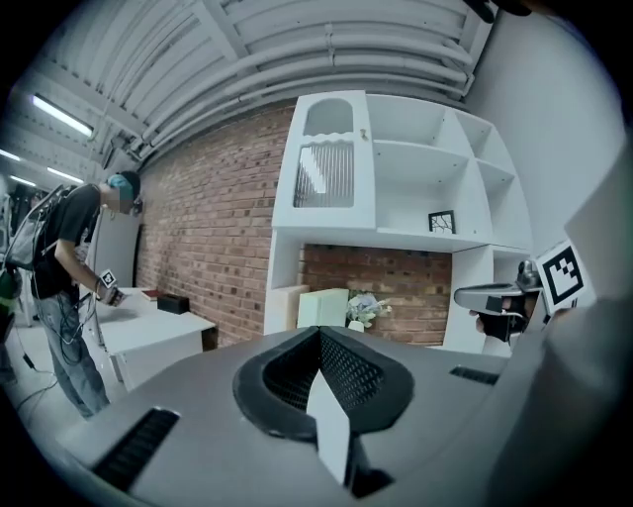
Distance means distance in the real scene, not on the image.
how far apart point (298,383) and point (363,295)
0.569 m

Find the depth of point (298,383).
0.075 m

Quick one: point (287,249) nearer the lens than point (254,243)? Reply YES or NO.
YES

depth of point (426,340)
0.571 m

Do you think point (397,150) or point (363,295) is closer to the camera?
point (397,150)

